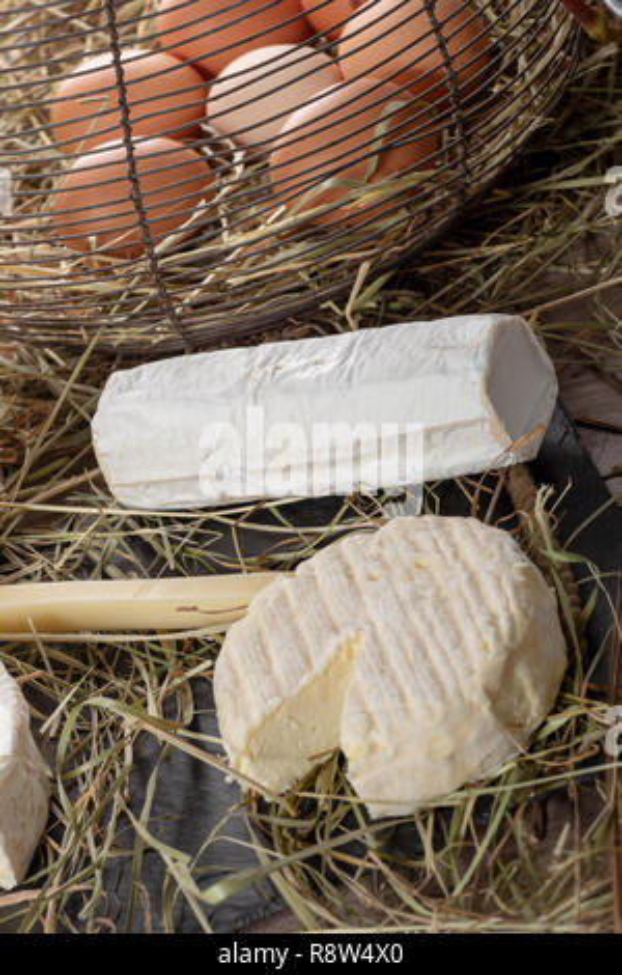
spatial distance the spot at [17, 534] to the white rind cheese log @ [326, 415]: 4.8 inches
the brown egg @ [349, 148] distance to camera: 24.1 inches
the white rind cheese log @ [326, 415] camera distance: 21.9 inches
